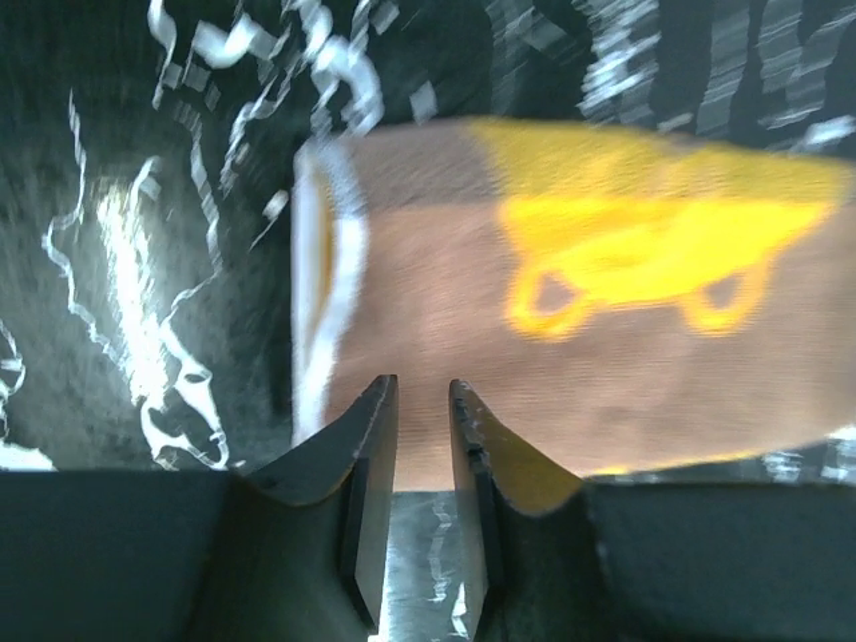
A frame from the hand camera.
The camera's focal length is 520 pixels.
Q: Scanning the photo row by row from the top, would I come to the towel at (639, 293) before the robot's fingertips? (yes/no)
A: Yes.
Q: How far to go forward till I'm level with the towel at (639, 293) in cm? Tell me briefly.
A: Estimated 6 centimetres.
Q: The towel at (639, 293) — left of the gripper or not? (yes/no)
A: No
